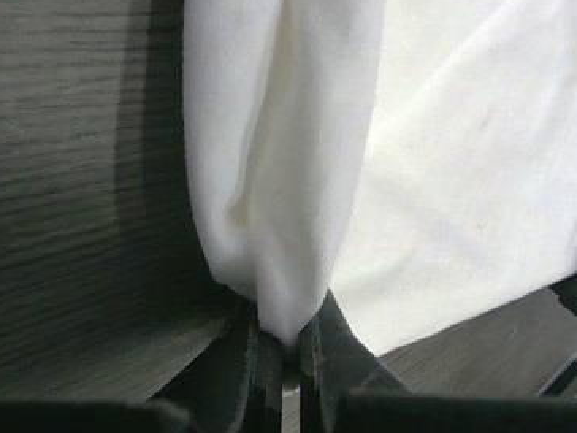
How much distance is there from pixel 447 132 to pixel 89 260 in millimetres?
110

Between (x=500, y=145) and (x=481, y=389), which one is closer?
(x=500, y=145)

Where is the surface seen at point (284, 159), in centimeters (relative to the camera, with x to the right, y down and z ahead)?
(-0.1, -1.1, 12.0)

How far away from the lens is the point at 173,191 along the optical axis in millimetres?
121

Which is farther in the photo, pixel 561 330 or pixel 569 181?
pixel 561 330

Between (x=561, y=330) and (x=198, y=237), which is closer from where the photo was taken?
(x=198, y=237)

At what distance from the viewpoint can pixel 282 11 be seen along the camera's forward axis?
0.377 ft

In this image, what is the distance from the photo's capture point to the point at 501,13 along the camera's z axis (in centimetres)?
17.8

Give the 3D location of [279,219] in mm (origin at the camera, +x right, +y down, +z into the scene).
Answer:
(-2, 1, 122)

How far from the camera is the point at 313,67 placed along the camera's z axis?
4.58 inches

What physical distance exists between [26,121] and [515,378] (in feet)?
1.205

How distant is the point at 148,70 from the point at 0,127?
0.027m

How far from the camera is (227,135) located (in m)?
0.117

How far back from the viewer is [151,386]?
0.136 metres

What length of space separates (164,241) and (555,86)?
15.7 cm

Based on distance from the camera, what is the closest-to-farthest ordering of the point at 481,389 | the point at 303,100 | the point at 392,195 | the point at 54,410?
the point at 54,410
the point at 303,100
the point at 392,195
the point at 481,389

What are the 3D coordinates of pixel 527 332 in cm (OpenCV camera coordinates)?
(14.3, 6.9, 36.9)

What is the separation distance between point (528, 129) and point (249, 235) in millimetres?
129

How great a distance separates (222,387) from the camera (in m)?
0.084

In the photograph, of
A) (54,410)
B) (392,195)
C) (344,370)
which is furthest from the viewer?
(392,195)

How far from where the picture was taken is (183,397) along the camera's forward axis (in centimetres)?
8.1

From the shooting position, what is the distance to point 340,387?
0.084 meters

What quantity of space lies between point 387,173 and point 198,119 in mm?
65
